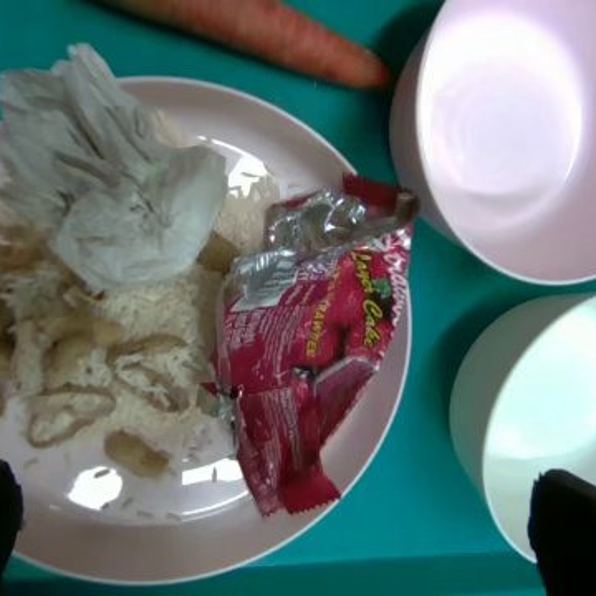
Prompt: How far is the orange carrot at [331, 57] from me, looking through this camera? (Unit: cm)
Response: 19.3 centimeters.

Prompt: Which would the camera see as farther away: the red shiny snack wrapper at [313, 298] or the round plate at [199, 532]?
Response: The round plate.

Prompt: how big is the red shiny snack wrapper at [313, 298] lengthwise
(Unit: cm)
Response: 12.0 centimeters.

